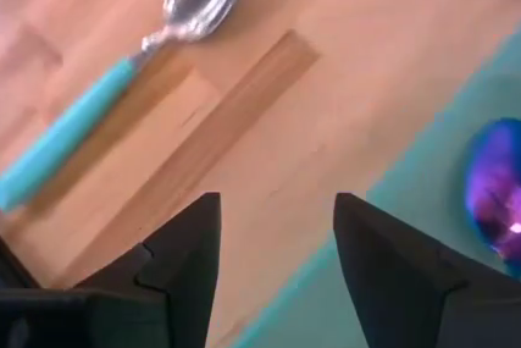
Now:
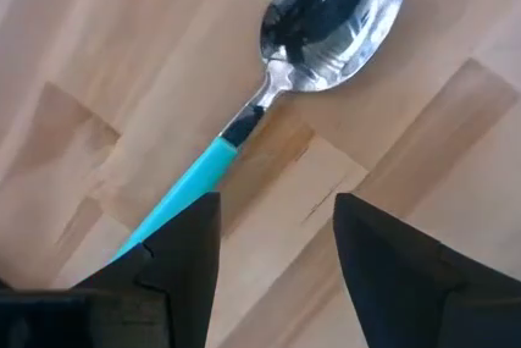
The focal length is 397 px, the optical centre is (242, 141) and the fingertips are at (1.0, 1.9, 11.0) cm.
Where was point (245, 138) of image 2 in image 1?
[145, 66]
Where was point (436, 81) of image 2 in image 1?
[269, 42]
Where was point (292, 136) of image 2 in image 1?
[175, 71]
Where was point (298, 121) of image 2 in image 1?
[181, 61]
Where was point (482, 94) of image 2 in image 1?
[298, 52]
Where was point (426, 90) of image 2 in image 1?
[263, 47]
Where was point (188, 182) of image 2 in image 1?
[100, 88]
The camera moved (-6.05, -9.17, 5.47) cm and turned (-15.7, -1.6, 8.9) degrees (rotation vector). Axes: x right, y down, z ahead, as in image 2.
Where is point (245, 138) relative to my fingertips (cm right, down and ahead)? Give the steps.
In image 1: (145, 66)
Lens distortion: small
Without the rotation = (145, 66) rotated by (15.7, 1.6, -8.9) degrees = (128, -37)
Disparity in y = -37 − 138 = -175 px
Pixels from centre = -37 − 141 = -178 px
Depth = (focal length × move down − pixels from centre × move ahead) / disparity = (397 × (-9.17) − (-178) × 5.47) / (-175) = (-3640.49 − (-973.66)) / (-175) = -2666.83 / (-175) = 15.2 cm
Right of the camera = (x − centre x) × depth / focal length = (245 − 242) × 15.2 / 397 = 0.1 cm
Down from the camera = (y − centre y) × depth / focal length = (138 − 141) × 15.2 / 397 = -0.1 cm
From the fingertips = (right, down, depth) − fingertips = (0.1, -0.1, 15.2) − (1.0, 1.9, 11.0) = (-0.9, -2.0, 4.2) cm
Between the fingers? no
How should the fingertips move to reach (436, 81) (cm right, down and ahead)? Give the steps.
In image 1: (269, 42)
Lens distortion: small
Without the rotation = (269, 42) rotated by (15.7, 1.6, -8.9) degrees = (257, -90)
Disparity in x = 257 − 436 = -179 px
Pixels from centre = 257 − 242 = 15 px
Depth = (focal length × move right − pixels from centre × move ahead) / disparity = (397 × (-6.05) − 15 × 5.47) / (-179) = (-2401.85 − 82.05) / (-179) = -2483.9 / (-179) = 13.9 cm
Right of the camera = (x − centre x) × depth / focal length = (436 − 242) × 13.9 / 397 = 6.8 cm
Down from the camera = (y − centre y) × depth / focal length = (81 − 141) × 13.9 / 397 = -2.1 cm
From the fingertips = (right, down, depth) − fingertips = (6.8, -2.1, 13.9) − (1.0, 1.9, 11.0) = (5.8, -4.0, 2.9) cm
Between the fingers? no
